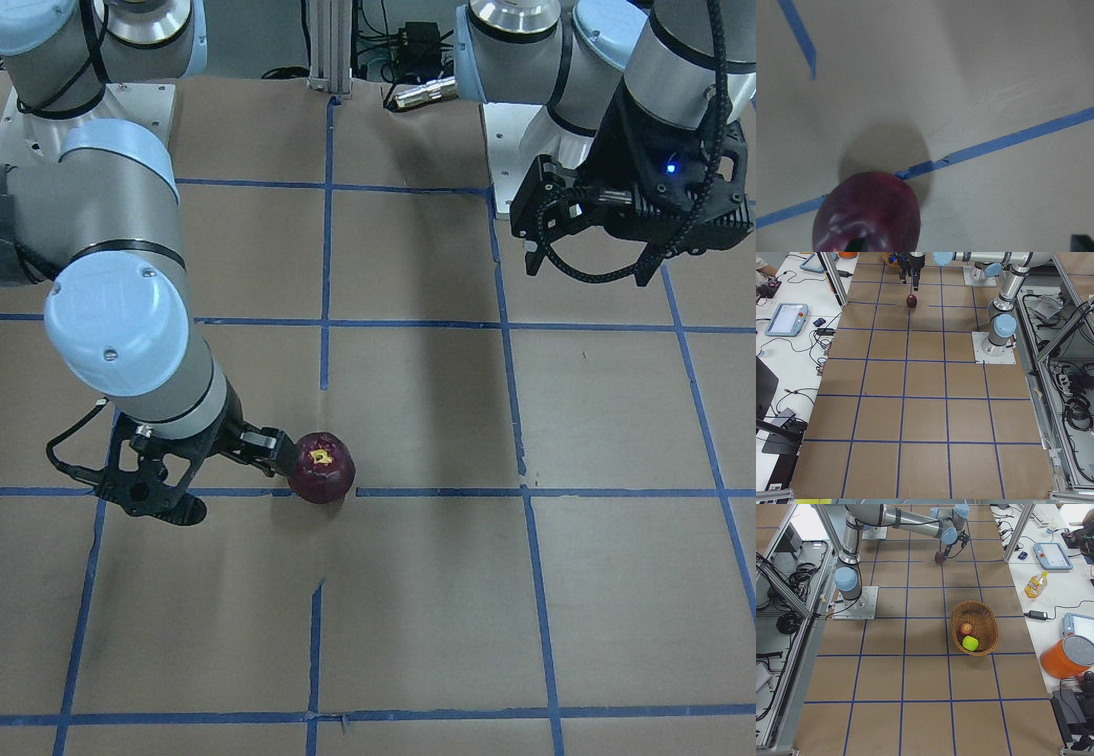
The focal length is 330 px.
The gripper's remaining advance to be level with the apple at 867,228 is 51 mm.
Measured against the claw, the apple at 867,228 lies left.
